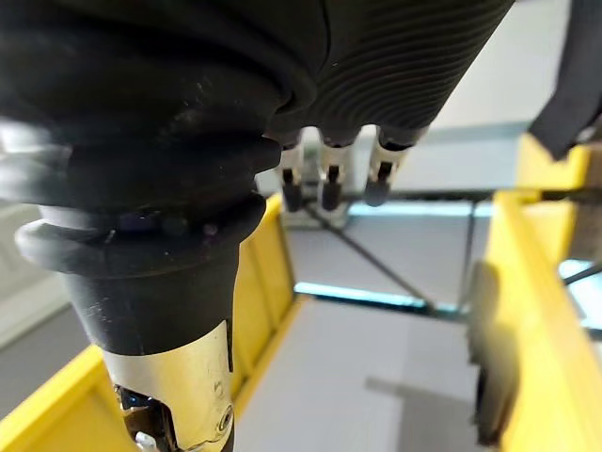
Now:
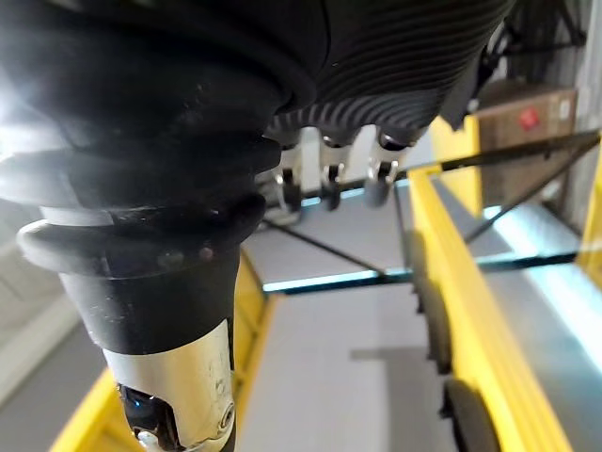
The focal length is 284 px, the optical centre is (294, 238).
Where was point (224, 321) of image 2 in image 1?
on the gripper
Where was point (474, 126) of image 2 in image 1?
[582, 158]
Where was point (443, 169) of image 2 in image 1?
[542, 197]
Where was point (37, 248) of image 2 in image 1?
on the gripper
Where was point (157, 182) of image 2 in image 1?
on the gripper
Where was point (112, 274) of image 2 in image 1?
on the gripper
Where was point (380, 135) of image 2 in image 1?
on the gripper
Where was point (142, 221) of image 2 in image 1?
on the gripper
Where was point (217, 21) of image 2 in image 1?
on the gripper
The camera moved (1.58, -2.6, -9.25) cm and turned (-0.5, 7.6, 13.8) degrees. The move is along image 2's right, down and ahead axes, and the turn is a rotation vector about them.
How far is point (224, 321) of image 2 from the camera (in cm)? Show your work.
Same point in image 1: it moves with the camera, so can't triangulate
Depth ~ 7.6 cm
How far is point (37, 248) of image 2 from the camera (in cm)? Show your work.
Same point in image 1: it moves with the camera, so can't triangulate
Depth ~ 4.9 cm
